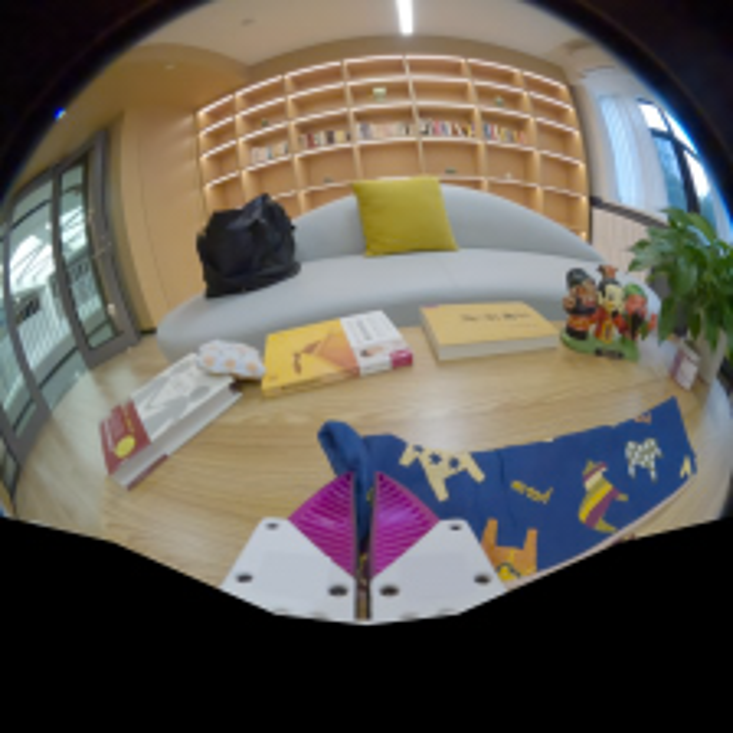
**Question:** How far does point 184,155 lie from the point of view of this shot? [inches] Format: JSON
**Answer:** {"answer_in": 67.6}

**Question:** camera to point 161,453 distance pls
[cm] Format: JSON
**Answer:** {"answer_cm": 26.4}

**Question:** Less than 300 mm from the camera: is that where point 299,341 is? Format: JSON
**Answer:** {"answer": false}

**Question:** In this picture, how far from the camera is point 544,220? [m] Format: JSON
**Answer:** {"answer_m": 1.108}

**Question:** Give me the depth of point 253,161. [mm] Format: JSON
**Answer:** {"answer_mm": 2160}

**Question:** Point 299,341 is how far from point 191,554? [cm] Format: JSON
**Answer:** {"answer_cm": 33.7}

